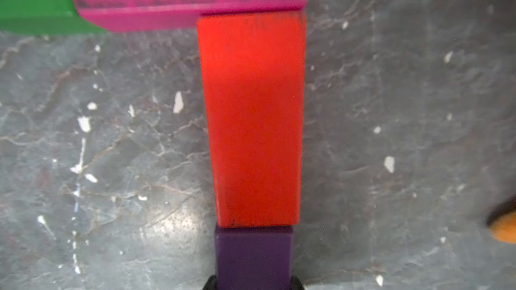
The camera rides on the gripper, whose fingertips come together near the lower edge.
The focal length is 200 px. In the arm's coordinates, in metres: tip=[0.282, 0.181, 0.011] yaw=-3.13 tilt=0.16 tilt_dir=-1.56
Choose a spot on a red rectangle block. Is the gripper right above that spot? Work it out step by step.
Red rectangle block: pixel (256, 171)
Spot straight below the gripper: (259, 284)
Gap right in the picture ≈ -0.001 m
Gap up in the picture ≈ 0.057 m
Picture right, in the arm's axes = (cos(yaw), sin(yaw)) = (cos(-3.13), sin(-3.13)) = (-1.000, -0.012)
Picture up, in the arm's axes = (-sin(yaw), cos(yaw)) = (0.012, -1.000)
Move = gap right × picture right + gap up × picture up = -0.001 × (-1.000, -0.012) + 0.057 × (0.012, -1.000) = (0.002, -0.057) m
New position = tip + move = (0.282, 0.181) + (0.002, -0.057) = (0.284, 0.124) m
Distance to move = √(0.002² + (-0.057)²) = 0.057 m
Lined up (within 0.02 m)? 0.057 ≥ 0.02, so no
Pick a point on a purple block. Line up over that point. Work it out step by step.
Purple block: pixel (252, 250)
Spot straight below the gripper: (259, 284)
Gap right in the picture ≈ -0.003 m
Gap up in the picture ≈ 0.029 m
Picture right, in the arm's axes = (cos(yaw), sin(yaw)) = (cos(-3.13), sin(-3.13)) = (-1.000, -0.012)
Picture up, in the arm's axes = (-sin(yaw), cos(yaw)) = (0.012, -1.000)
Move = gap right × picture right + gap up × picture up = -0.003 × (-1.000, -0.012) + 0.029 × (0.012, -1.000) = (0.003, -0.029) m
New position = tip + move = (0.282, 0.181) + (0.003, -0.029) = (0.285, 0.152) m
Distance to move = √(0.003² + (-0.029)²) = 0.029 m
Already lined up (within 0.02 m)? 0.029 ≥ 0.02, so no
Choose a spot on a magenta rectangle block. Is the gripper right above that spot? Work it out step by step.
Magenta rectangle block: pixel (120, 10)
Spot straight below the gripper: (259, 284)
Gap right in the picture ≈ -0.038 m
Gap up in the picture ≈ 0.098 m
Picture right, in the arm's axes = (cos(yaw), sin(yaw)) = (cos(-3.13), sin(-3.13)) = (-1.000, -0.012)
Picture up, in the arm's axes = (-sin(yaw), cos(yaw)) = (0.012, -1.000)
Move = gap right × picture right + gap up × picture up = -0.038 × (-1.000, -0.012) + 0.098 × (0.012, -1.000) = (0.039, -0.098) m
New position = tip + move = (0.282, 0.181) + (0.039, -0.098) = (0.321, 0.083) m
Distance to move = √(0.039² + (-0.098)²) = 0.105 m
Lined up (within 0.02 m)? 0.105 ≥ 0.02, so no
